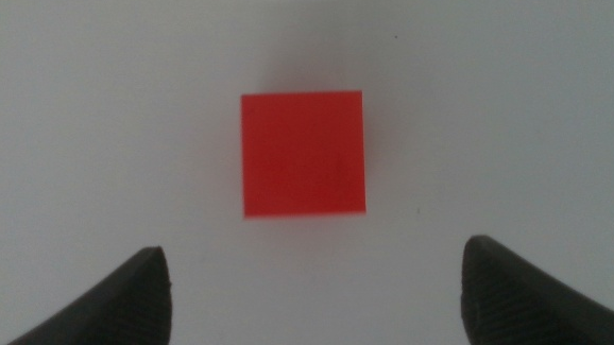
side-to-side offset of the red cube at (304,154) from fingertips
(Unit: centimetres) Use a full sentence.
The side-to-side move that centers the gripper on the red cube at (304,154) is 0.4 centimeters left.
How far is the red cube at (304,154) from me, looking through this camera, in centimetres? Use a full sentence.
The camera is separated from the red cube at (304,154) by 19.3 centimeters.
How much should the hand move up or down, in its own frame, to line up with the red cube at (304,154), in centimetres? Use a full sentence.
Viewed through the wrist-mounted camera, the red cube at (304,154) is displaced vertically from the gripper's boresight by 0.3 centimeters up.
